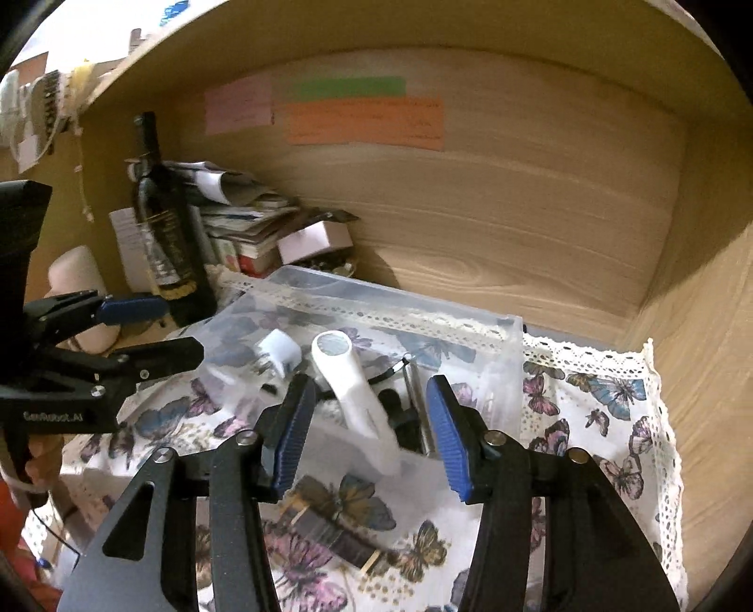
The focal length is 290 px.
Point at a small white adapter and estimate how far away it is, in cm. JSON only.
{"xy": [279, 354], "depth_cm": 26.4}
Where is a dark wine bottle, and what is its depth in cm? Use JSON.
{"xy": [165, 226], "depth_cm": 26.9}
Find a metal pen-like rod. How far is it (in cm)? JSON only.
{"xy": [417, 391], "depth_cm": 25.7}
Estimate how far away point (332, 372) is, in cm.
24.9
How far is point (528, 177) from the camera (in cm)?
27.1
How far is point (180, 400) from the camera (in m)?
0.243
